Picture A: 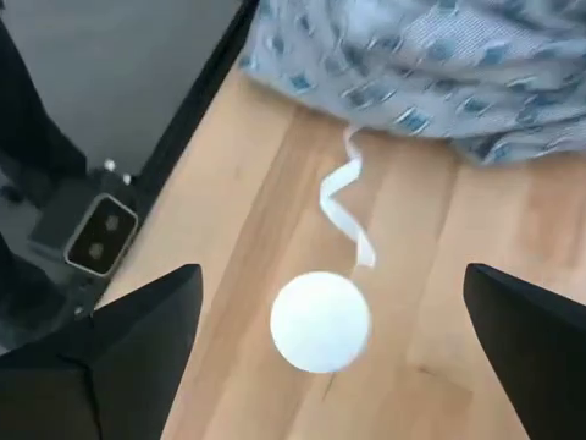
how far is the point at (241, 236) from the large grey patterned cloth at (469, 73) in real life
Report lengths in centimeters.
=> 17.3 cm.
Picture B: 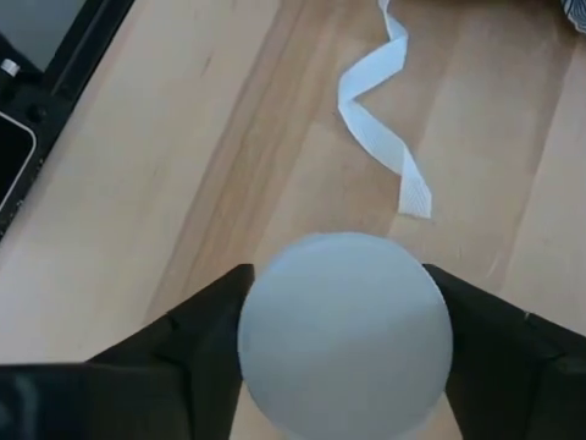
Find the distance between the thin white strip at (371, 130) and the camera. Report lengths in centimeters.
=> 15.5 cm.
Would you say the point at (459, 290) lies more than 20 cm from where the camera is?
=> No.
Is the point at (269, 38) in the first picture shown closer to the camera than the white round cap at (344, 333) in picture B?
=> No.
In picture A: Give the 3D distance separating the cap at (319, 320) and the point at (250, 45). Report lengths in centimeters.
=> 20.2 cm.
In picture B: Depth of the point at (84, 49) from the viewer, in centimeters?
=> 17.1 cm.
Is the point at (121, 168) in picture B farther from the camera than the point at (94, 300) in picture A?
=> No.
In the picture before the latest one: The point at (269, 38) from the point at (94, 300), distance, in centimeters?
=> 21.1 cm.
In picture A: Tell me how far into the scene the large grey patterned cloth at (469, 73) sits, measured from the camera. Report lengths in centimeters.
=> 22.9 cm.
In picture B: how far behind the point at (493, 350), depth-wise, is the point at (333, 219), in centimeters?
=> 7.9 cm.
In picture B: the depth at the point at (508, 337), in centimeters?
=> 6.6 cm.
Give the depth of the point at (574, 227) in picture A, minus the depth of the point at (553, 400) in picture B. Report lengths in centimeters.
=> 19.4 cm.
